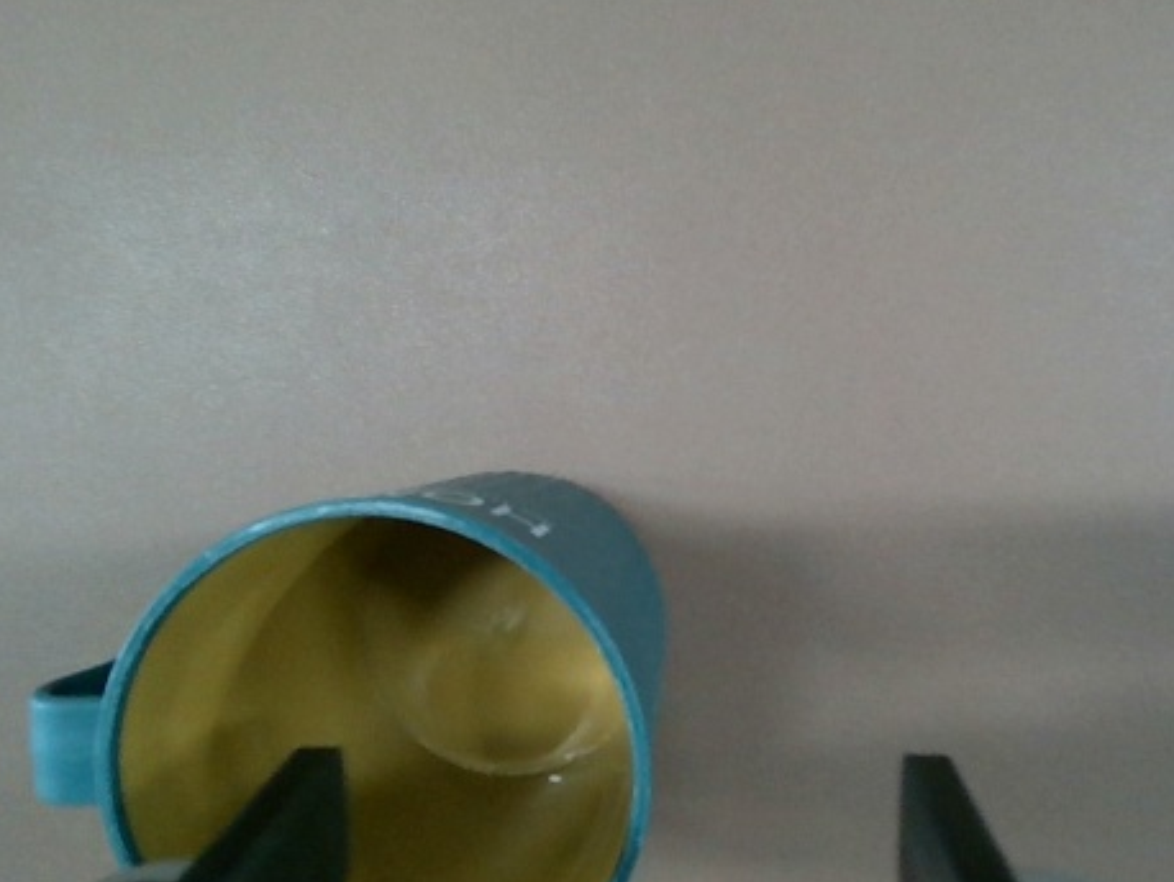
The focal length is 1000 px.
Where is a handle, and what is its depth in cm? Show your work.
Pixel: (67, 703)
Endpoints: (57, 804), (71, 674)
Size in pixels = √((71 − 57)² + (804 − 674)²) = 131 px
Physical size ≈ 2.3 cm
Depth = focal length × physical size ÷ size in pixels = 1000 × 2.3 ÷ 131 = 17.6 cm
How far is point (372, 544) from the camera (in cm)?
23.8
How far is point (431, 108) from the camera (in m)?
0.240
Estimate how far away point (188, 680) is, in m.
0.165
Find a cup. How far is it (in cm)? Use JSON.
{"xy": [462, 632], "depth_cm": 24.2}
